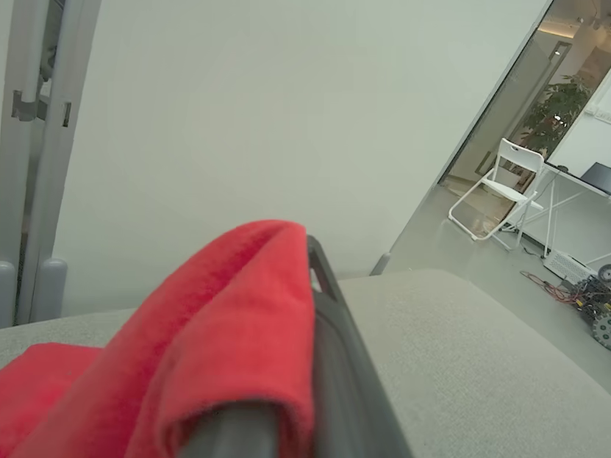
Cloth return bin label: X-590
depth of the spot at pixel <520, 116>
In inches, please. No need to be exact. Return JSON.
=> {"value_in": 154}
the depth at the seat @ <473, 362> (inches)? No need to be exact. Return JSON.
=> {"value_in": 24}
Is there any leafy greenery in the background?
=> Yes, there is a leafy green plant in the background.
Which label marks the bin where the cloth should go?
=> The cloth should go in the bin labelled X-590.
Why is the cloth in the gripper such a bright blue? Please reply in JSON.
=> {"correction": "The cloth in the gripper is red, not blue.", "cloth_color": "red"}
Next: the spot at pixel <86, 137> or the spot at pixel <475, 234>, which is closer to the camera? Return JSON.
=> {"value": "spot at pixel <86, 137>"}
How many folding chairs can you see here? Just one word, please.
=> One
